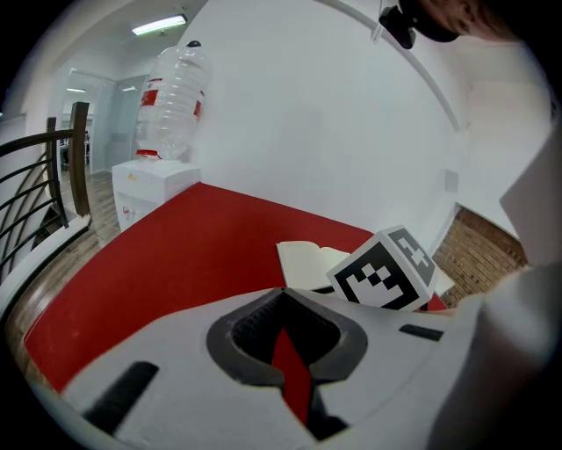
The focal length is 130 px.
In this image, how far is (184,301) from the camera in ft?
0.513

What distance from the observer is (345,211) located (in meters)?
0.792

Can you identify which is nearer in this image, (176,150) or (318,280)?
(318,280)

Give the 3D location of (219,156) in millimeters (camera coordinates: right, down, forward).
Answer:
(-297, -328, 564)

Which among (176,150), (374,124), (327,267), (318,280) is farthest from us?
(374,124)

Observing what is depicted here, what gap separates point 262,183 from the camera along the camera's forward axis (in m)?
0.654

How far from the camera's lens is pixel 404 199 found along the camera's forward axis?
81.7cm

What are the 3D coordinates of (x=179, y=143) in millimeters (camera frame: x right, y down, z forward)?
(-428, -341, 422)

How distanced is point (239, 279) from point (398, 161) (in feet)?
3.633

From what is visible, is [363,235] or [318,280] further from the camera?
[363,235]

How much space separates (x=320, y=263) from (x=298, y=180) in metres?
0.465

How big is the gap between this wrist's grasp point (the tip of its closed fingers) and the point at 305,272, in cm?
21.0

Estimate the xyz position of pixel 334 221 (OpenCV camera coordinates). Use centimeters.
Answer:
(32.9, -2.4, 79.5)

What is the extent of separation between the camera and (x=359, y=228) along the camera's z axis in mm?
858

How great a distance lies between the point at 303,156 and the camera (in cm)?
61.6

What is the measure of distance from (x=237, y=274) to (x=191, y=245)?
123 millimetres

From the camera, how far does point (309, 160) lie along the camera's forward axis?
627mm

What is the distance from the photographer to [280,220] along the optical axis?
530 millimetres

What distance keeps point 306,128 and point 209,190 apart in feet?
1.799

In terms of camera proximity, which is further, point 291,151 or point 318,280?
point 291,151

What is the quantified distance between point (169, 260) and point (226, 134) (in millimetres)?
587

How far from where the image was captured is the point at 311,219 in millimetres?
670

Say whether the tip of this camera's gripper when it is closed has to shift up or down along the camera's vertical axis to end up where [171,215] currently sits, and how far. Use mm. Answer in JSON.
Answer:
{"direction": "up", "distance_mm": 79}

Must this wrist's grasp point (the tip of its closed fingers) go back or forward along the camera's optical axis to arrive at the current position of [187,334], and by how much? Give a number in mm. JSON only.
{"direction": "back", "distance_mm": 66}

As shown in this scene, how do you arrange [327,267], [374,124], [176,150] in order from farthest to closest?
[374,124]
[176,150]
[327,267]

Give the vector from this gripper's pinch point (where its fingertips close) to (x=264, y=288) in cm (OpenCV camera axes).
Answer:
(-4.0, 6.7, 12.4)

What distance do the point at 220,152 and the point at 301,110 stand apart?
435 millimetres
